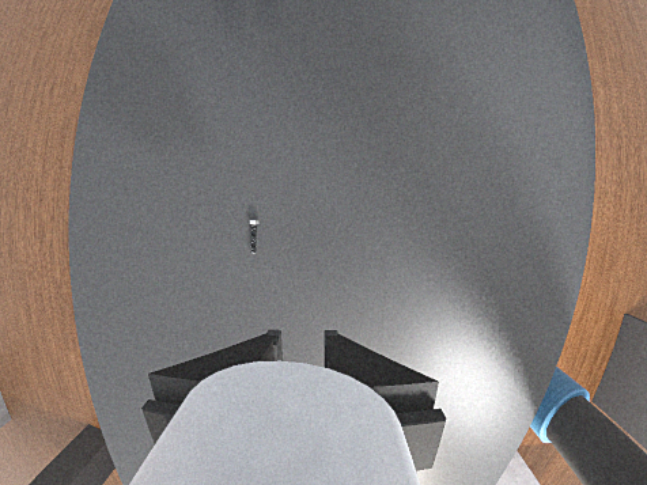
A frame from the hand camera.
Question: How far from the camera would you say the bolt at <253, 234> is?
Answer: About 25.0 cm

Question: I'd like the distance from the camera to the surface at <265, 328>.
Answer: About 26.6 cm

Question: Can you estimate how far the bolt at <253, 234> is from the surface at <248, 230>?
Answer: About 0.9 cm

Question: Distance of the surface at <639, 260> relative to the surface at <358, 315>?
Answer: About 171.6 cm

Question: What depth would a depth sensor at the camera report for the surface at <44, 166>?
Answer: About 93.1 cm

Question: camera to the surface at <294, 84> distance pls
Answer: About 23.9 cm

Question: Which of the two, the surface at <639, 260> or the surface at <358, 315>, is further from the camera?
Answer: The surface at <639, 260>

Question: As seen in the photo, which lies farther from the camera: the surface at <248, 230> or the surface at <534, 440>?
Answer: The surface at <534, 440>

